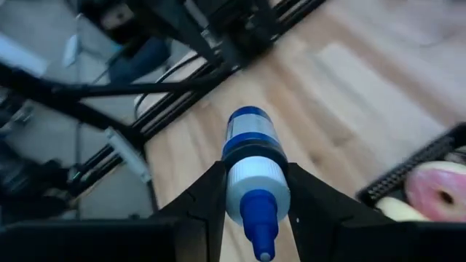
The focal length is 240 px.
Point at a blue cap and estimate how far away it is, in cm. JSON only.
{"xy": [258, 204], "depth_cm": 8.1}
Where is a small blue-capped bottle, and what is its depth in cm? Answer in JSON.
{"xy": [253, 155], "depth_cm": 10.1}
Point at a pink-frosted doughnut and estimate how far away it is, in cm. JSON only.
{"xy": [435, 180], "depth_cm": 26.6}
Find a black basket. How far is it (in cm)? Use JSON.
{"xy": [387, 185], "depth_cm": 29.8}
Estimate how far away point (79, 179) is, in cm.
66.0
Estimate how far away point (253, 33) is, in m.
0.52
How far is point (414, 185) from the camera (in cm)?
28.8
